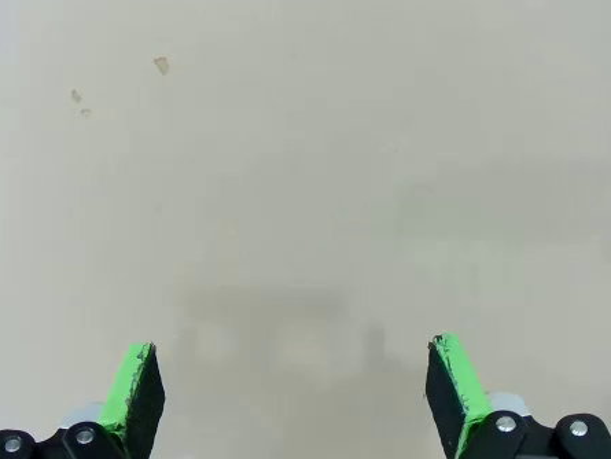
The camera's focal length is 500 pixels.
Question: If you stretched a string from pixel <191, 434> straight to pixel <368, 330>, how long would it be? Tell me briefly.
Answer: Taking depth into account, pixel <191, 434> and pixel <368, 330> are 110 mm apart.

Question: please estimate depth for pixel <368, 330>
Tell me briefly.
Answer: The range from the camera to pixel <368, 330> is 248 mm.

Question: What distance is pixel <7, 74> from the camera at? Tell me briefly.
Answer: Pixel <7, 74> lies at roughly 276 mm from the camera.

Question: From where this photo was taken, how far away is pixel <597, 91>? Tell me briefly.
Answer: The range from the camera to pixel <597, 91> is 253 mm.

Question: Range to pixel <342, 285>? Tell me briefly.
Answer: In this image, the depth of pixel <342, 285> is roughly 251 mm.

